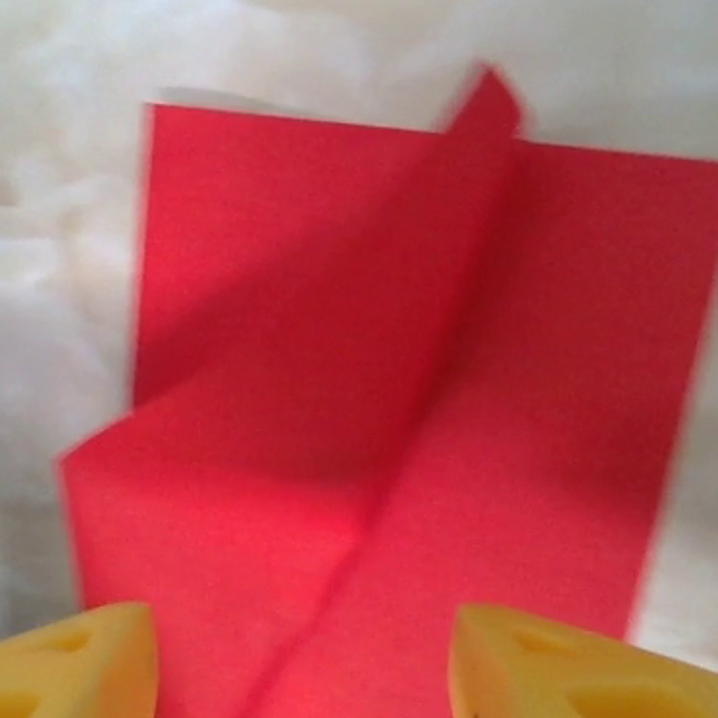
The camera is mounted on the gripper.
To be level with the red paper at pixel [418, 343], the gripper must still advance 1.4 inches.
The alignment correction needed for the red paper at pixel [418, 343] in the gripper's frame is 0.7 inches to the right and 0.9 inches up.
